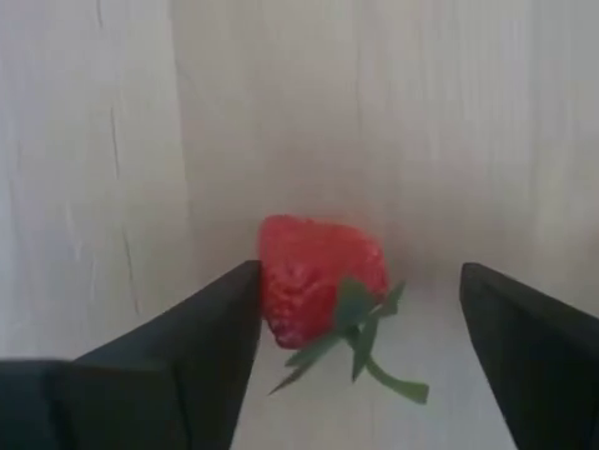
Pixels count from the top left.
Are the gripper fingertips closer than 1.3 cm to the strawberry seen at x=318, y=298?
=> no
